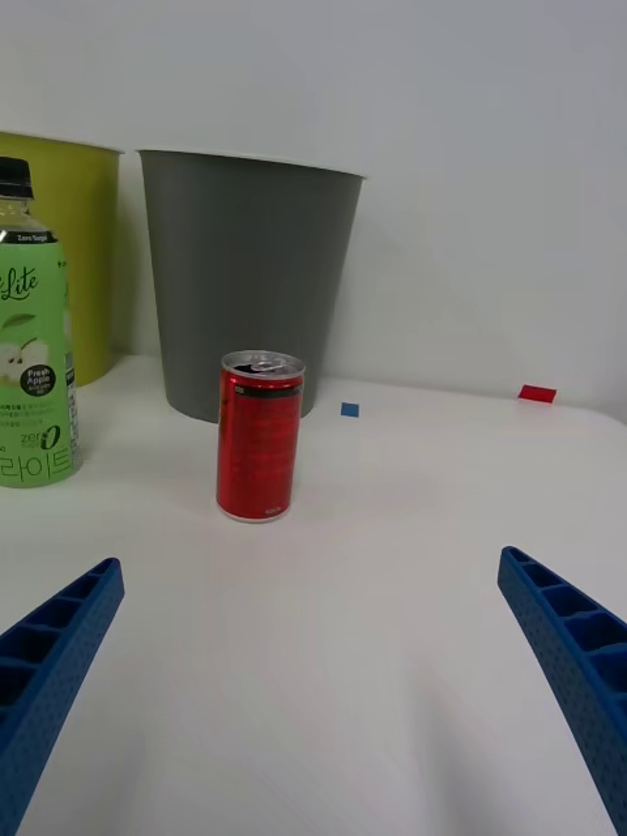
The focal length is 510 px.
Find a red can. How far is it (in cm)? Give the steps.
Pixel: (259, 434)
Endpoints: (250, 521), (264, 351)
Span in pixels = √((264 - 250)² + (521 - 351)²) = 171 px
Real span ≈ 11.4 cm
Distance = focal length · real span / span in pixels = 510 · 11.4 / 171 = 34.0 cm
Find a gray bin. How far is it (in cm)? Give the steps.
Pixel: (247, 289)
Endpoints: (154, 283), (335, 301)
Span in pixels = √((335 - 154)² + (301 - 283)²) = 182 px
Real span ≈ 16.5 cm
Distance = focal length · real span / span in pixels = 510 · 16.5 / 182 = 46.2 cm
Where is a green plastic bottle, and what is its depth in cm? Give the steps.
Pixel: (32, 349)
Endpoints: (39, 222), (39, 486)
Span in pixels = 486 - 222 = 264 px
Real span ≈ 17.3 cm
Distance = focal length · real span / span in pixels = 510 · 17.3 / 264 = 33.4 cm
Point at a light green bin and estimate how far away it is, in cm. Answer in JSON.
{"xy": [77, 250], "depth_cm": 47.4}
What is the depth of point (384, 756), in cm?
20.7
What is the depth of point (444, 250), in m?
0.588
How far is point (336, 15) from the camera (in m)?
0.501
